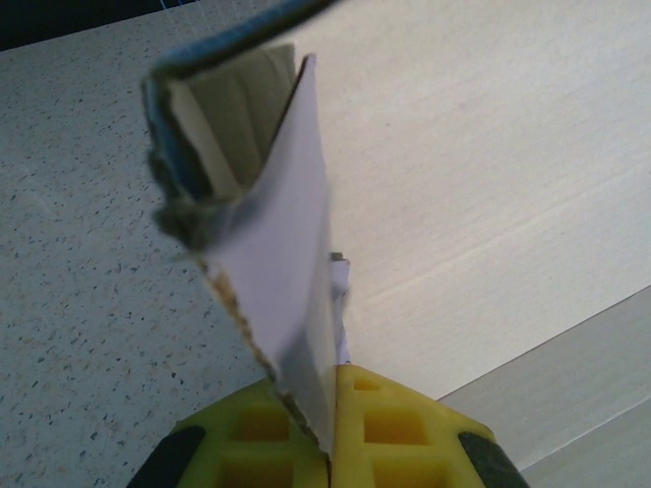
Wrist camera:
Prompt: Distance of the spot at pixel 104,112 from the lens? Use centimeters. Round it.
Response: 30 centimeters

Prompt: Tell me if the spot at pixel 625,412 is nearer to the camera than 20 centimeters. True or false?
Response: True

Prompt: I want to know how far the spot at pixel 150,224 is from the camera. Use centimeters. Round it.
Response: 22 centimeters

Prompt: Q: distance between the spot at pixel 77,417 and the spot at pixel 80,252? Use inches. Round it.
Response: 4 inches

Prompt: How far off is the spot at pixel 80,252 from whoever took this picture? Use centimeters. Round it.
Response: 22 centimeters

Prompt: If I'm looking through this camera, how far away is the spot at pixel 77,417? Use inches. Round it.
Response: 6 inches

